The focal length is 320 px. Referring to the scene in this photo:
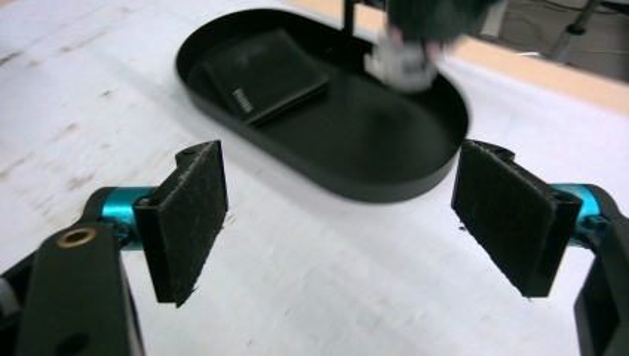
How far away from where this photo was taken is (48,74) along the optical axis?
0.369 metres

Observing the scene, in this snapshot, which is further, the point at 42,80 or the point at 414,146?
the point at 42,80

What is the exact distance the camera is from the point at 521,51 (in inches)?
52.89

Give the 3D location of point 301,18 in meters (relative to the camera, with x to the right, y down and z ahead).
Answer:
(-0.013, -0.174, 0.351)

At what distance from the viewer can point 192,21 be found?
1.371 feet

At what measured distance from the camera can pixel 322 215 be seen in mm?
249

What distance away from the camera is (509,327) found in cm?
19.9

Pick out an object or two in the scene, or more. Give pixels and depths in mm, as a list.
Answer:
- wallet (260, 73): 322 mm
- tray (371, 190): 235 mm

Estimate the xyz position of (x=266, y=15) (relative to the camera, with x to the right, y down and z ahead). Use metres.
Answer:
(-0.054, -0.185, 0.366)

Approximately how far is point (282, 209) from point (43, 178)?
21.8 centimetres

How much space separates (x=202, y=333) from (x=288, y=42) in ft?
0.933

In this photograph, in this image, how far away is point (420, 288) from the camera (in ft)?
0.703

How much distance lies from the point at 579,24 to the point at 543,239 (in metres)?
1.107

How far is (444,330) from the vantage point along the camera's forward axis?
0.655 ft

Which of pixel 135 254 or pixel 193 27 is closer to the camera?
pixel 135 254

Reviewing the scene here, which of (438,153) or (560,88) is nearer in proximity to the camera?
(438,153)

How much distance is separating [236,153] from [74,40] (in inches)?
12.00

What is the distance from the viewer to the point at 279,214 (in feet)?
0.824
